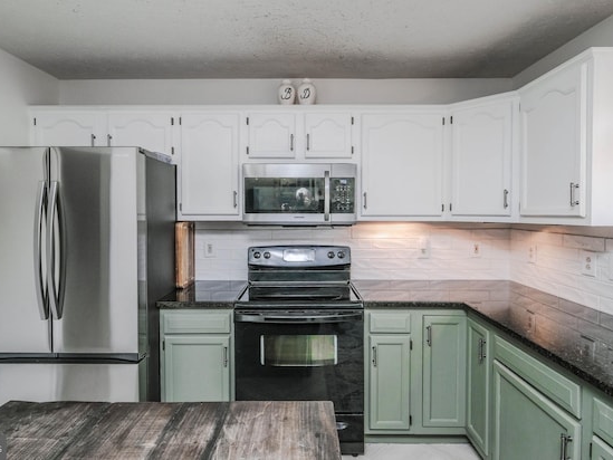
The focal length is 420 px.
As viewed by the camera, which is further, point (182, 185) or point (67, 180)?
point (182, 185)

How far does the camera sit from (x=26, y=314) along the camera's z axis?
2132 millimetres

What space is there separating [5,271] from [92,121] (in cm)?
114

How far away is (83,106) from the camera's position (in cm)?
273

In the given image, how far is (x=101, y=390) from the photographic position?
218 centimetres

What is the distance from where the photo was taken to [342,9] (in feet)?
6.69

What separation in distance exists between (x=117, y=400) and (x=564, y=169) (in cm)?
251

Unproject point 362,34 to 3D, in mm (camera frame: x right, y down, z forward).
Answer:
(307, -1086, 2318)

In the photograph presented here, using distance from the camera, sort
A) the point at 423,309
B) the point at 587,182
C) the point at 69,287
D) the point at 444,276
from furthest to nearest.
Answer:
the point at 444,276 > the point at 423,309 > the point at 69,287 > the point at 587,182

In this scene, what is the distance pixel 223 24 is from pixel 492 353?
7.25 ft

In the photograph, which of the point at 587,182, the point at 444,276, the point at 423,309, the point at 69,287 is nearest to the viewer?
the point at 587,182

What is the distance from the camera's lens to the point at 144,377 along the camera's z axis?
227 centimetres

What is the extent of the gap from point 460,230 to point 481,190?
62 centimetres

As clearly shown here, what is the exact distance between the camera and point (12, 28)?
2179mm

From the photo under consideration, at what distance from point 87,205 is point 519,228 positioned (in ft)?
9.25

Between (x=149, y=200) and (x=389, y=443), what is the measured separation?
2052mm

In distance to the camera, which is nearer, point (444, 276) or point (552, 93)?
point (552, 93)

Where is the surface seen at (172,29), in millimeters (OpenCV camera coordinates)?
(-727, -1086, 2223)

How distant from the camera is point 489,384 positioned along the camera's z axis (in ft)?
7.25

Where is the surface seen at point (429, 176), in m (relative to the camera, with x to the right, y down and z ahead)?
(0.82, -0.35, 2.81)

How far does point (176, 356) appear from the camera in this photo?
8.17ft

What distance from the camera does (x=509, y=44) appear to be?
2496 mm

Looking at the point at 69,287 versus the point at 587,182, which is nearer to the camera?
the point at 587,182
